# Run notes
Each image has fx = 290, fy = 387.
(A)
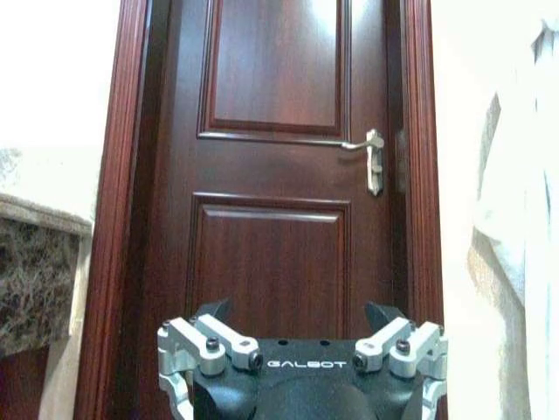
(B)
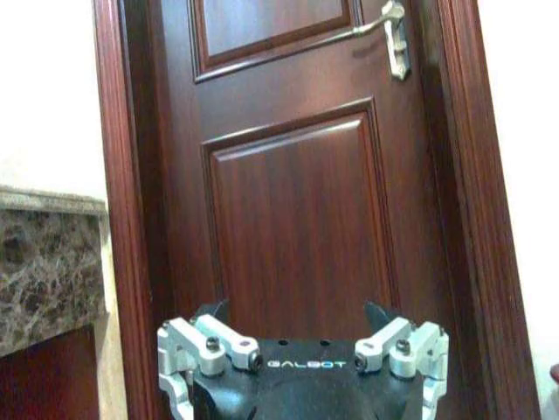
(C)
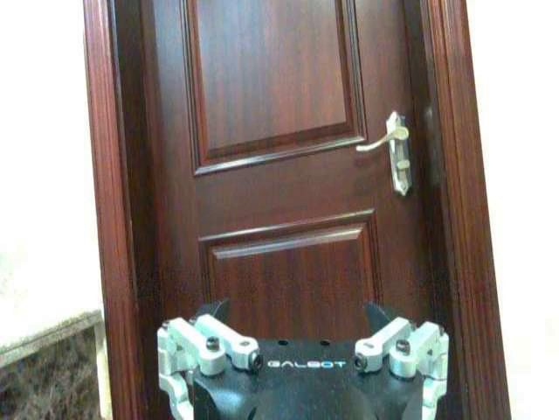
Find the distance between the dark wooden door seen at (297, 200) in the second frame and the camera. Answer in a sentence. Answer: The estimated depth of the dark wooden door seen at (297, 200) in the second frame from the camera is 0.713 m.
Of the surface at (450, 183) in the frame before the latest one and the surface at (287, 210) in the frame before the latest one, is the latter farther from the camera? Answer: yes
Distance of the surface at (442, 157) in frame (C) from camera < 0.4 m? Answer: no
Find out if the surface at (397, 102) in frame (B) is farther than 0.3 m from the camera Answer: yes
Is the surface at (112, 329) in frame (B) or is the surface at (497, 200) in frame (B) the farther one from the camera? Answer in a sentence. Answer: Of the surface at (112, 329) in frame (B) and the surface at (497, 200) in frame (B), the camera is farther from the surface at (112, 329) in frame (B).
